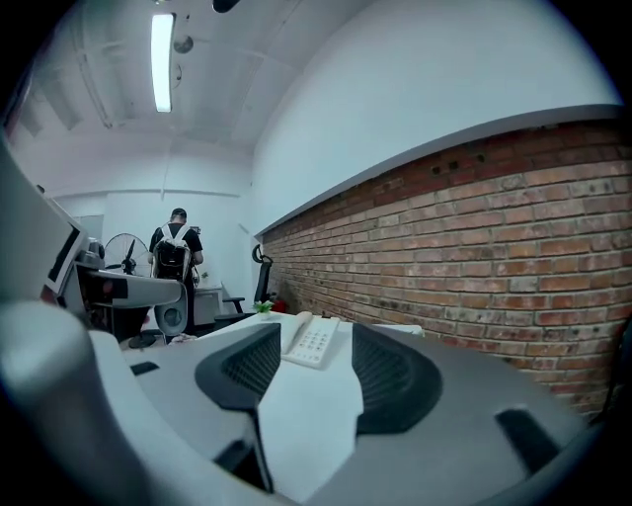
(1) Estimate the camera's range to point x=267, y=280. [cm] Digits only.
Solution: 117.5
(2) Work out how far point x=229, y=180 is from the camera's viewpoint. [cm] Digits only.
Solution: 212.2
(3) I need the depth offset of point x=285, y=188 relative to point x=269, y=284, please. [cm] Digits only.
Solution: -84.3
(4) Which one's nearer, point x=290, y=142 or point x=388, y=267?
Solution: point x=388, y=267
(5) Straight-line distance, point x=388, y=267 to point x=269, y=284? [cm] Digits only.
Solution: 178.8
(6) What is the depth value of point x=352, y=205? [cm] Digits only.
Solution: 84.9
